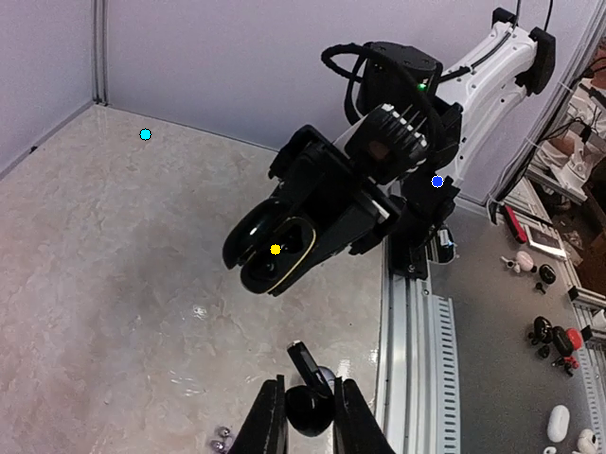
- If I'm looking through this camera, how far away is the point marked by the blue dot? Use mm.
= 479
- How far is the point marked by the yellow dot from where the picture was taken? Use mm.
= 187
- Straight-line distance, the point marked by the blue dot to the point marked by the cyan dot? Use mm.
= 560
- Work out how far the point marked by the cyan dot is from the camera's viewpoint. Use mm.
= 617
